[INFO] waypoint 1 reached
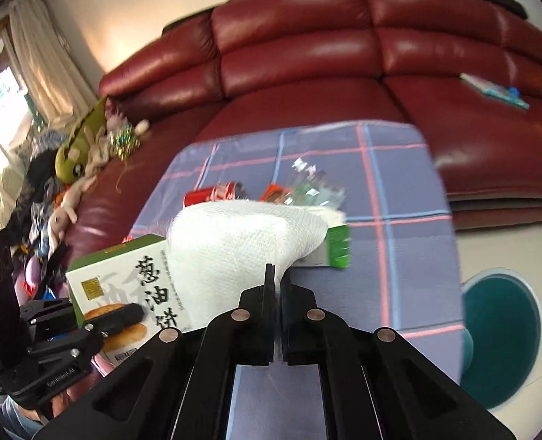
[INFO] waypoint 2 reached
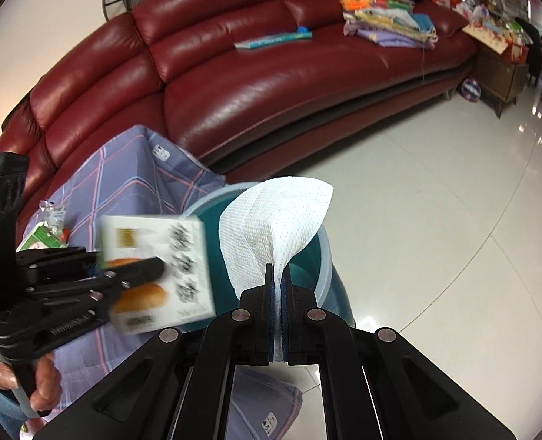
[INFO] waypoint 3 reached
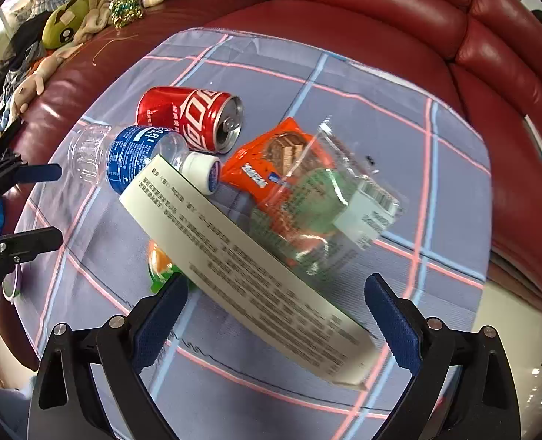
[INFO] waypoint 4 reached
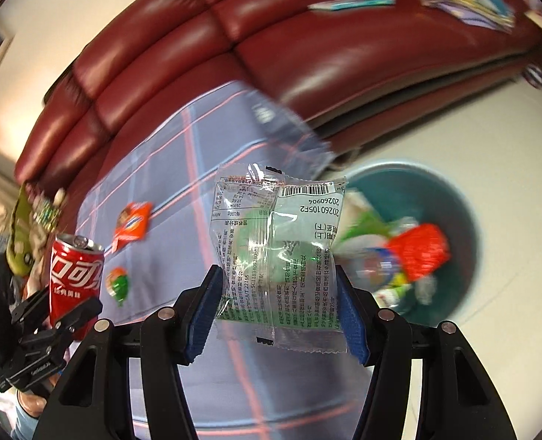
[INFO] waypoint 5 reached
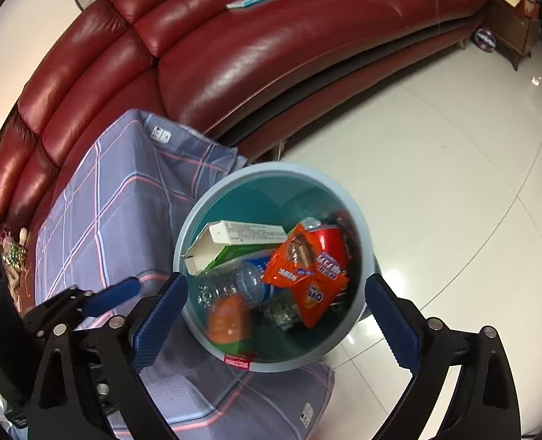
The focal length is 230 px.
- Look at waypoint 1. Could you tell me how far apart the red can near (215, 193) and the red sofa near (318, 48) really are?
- ~0.812 m
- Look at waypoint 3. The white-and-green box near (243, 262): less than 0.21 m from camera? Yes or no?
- yes
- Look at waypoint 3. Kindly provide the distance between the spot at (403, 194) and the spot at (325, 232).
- ~0.116 m
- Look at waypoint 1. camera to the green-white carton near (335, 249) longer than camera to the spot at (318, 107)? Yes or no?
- no
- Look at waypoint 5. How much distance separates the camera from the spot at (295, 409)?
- ~0.237 m
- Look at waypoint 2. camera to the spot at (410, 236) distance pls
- ~0.649 m
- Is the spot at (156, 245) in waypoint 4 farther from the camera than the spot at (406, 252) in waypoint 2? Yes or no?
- no
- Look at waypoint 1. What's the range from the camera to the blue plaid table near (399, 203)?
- ~0.292 m
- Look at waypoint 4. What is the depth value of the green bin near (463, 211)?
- ~0.208 m
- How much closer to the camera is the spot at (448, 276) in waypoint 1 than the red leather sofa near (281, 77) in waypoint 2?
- 0.335 m
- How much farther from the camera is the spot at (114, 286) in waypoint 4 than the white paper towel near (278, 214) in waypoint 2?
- 0.134 m
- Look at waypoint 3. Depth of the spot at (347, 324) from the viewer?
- ~0.094 m
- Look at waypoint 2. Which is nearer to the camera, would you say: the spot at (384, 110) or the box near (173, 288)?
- the box near (173, 288)
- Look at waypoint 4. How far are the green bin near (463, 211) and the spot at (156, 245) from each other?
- ~0.419 m
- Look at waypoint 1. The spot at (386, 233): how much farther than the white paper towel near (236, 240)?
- ~0.117 m
